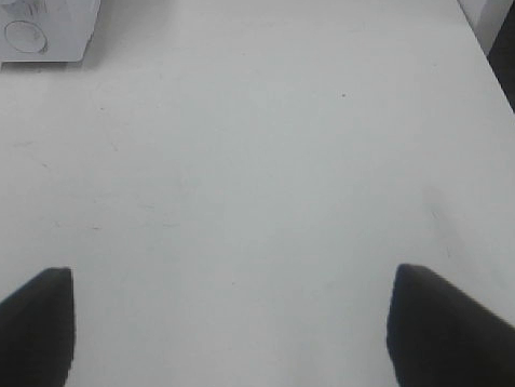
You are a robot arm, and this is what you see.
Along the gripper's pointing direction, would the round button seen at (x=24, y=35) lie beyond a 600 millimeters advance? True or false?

false

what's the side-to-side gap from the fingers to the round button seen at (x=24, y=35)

179 millimeters to the left

